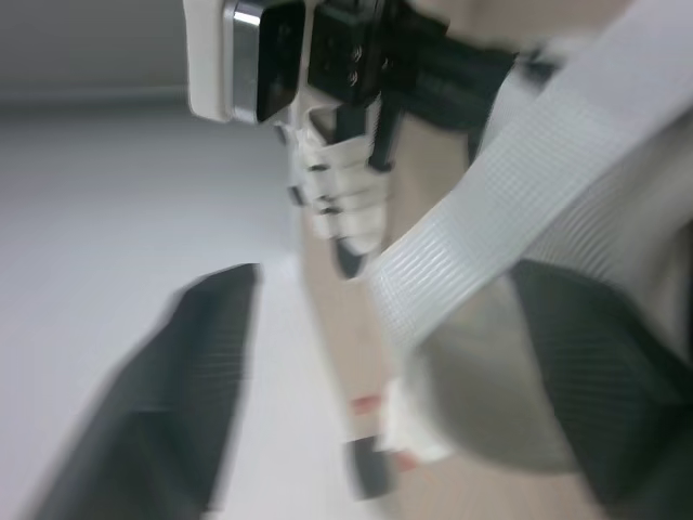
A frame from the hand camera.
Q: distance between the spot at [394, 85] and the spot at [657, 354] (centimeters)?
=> 14.6cm
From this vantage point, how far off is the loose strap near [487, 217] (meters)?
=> 0.103m
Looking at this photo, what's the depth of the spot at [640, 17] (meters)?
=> 0.091m
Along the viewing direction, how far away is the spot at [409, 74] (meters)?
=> 0.172m
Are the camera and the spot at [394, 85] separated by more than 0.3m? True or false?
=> false
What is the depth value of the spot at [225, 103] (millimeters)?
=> 140mm
